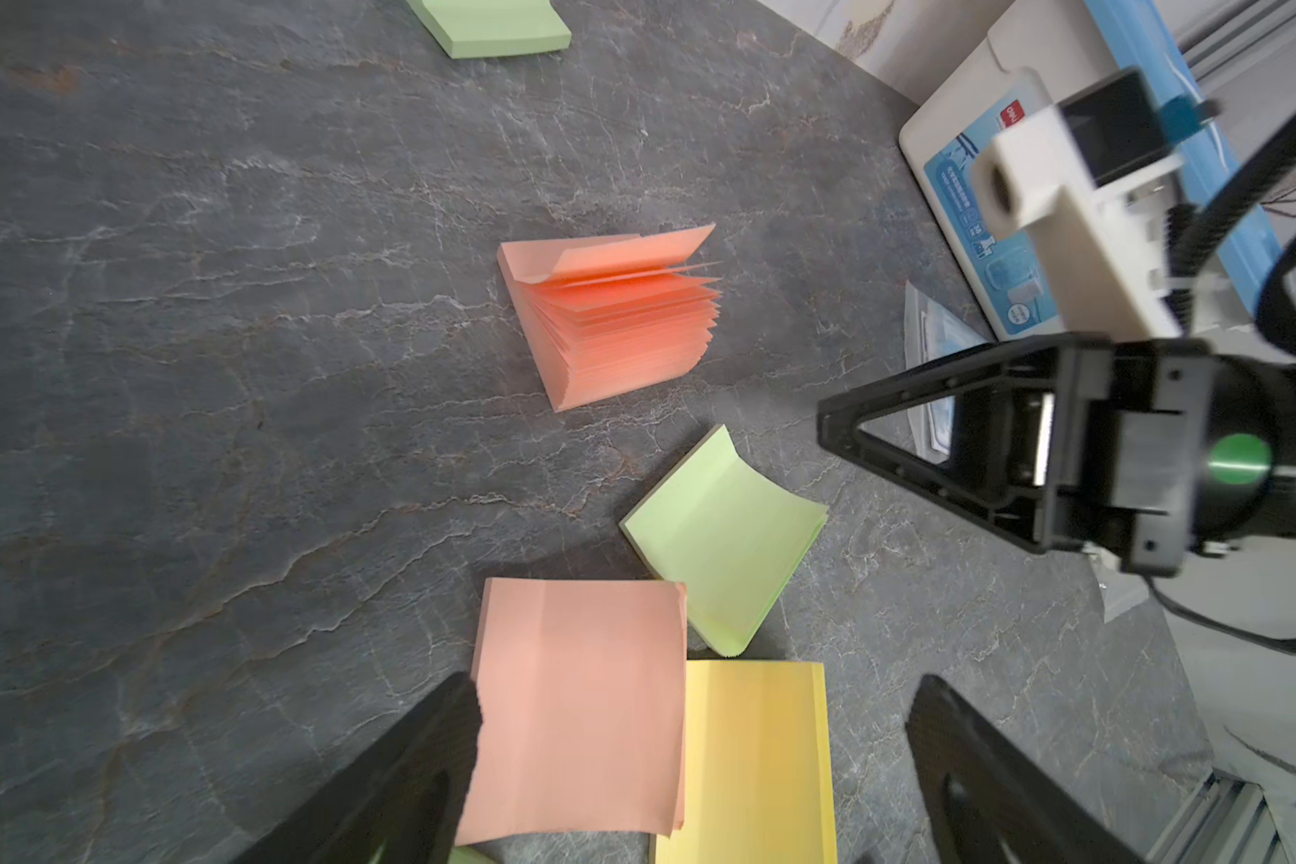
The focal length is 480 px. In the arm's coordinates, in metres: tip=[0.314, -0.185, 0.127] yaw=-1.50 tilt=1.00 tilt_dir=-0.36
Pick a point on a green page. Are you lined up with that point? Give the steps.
Green page: pixel (722, 532)
Going straight down, the gripper lands at: (538, 677)
Offset right in the picture ≈ 0.086 m
Offset up in the picture ≈ 0.059 m
Picture right, in the arm's axes = (cos(yaw), sin(yaw)) = (cos(-1.50), sin(-1.50)) = (0.071, -0.997)
Picture up, in the arm's axes = (-sin(yaw), cos(yaw)) = (0.997, 0.071)
Move = offset right · picture right + offset up · picture up = 0.086 · (0.071, -0.997) + 0.059 · (0.997, 0.071) = (0.065, -0.082) m
New position = tip + move = (0.314, -0.185) + (0.065, -0.082) = (0.379, -0.267) m
Length of the move = √(0.065² + (-0.082)²) = 0.105 m
Lined up (within 0.02 m)? 0.105 ≥ 0.02, so no
